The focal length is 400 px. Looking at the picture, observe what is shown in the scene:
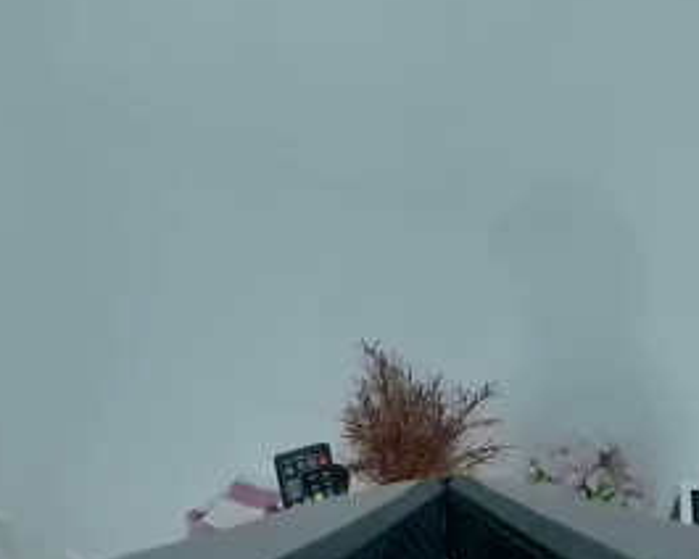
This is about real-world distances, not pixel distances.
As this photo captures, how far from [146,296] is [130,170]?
23.5 centimetres

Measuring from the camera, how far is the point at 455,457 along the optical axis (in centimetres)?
52.7

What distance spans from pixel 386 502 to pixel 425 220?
0.571 metres

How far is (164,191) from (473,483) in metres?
0.736

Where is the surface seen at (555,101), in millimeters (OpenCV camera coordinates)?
(357, -329, 618)

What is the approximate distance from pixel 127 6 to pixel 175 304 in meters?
0.660

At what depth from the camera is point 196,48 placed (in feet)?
2.355

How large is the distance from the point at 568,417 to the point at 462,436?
203mm

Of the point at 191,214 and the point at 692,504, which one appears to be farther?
the point at 191,214

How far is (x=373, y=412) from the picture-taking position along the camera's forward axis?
1.858 feet

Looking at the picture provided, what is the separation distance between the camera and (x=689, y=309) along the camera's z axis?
557mm

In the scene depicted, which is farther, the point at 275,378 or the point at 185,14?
the point at 185,14

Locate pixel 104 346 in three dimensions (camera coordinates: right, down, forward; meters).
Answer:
(-0.452, 0.118, 0.702)

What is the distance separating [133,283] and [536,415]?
73.2 centimetres

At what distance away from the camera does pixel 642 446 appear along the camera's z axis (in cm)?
54.8

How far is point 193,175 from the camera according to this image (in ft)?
2.284

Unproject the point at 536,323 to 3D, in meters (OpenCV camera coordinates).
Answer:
(0.302, 0.072, 0.596)

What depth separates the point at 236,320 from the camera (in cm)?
66.7

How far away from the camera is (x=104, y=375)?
0.699m

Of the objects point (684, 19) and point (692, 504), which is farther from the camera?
point (684, 19)

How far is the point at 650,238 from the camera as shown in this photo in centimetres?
57.7
